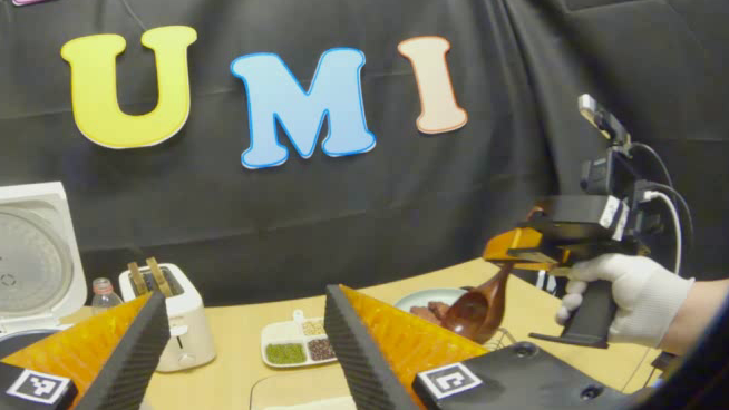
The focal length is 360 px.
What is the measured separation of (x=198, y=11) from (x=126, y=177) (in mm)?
522

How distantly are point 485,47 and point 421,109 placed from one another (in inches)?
13.43

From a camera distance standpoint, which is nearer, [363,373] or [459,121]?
[363,373]

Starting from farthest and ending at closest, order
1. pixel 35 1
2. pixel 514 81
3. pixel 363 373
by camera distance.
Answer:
pixel 514 81 > pixel 35 1 > pixel 363 373

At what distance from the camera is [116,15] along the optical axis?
0.601 metres

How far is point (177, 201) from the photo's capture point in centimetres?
76.0

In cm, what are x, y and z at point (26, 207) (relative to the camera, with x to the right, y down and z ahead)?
(-42.4, 3.3, 30.8)

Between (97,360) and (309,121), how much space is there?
2.677 feet

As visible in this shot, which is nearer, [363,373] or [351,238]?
[363,373]

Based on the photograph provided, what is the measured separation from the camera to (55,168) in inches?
23.91

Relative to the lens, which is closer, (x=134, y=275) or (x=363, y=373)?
(x=363, y=373)

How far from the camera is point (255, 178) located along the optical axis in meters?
0.824

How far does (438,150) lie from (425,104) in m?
0.147

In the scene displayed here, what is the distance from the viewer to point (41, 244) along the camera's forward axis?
0.344 m

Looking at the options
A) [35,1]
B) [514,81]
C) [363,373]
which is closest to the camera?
[363,373]

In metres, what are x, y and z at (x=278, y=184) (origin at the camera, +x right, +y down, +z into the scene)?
(-0.209, -0.056, 0.846)

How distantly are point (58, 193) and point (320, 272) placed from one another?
0.683 m

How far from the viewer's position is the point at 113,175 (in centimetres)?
68.0

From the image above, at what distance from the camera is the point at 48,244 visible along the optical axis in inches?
13.88

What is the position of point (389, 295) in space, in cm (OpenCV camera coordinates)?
(7.3, 25.0, 85.1)

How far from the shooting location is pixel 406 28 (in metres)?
0.892

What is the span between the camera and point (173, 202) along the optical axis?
75.6 cm

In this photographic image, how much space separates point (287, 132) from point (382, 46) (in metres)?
0.380
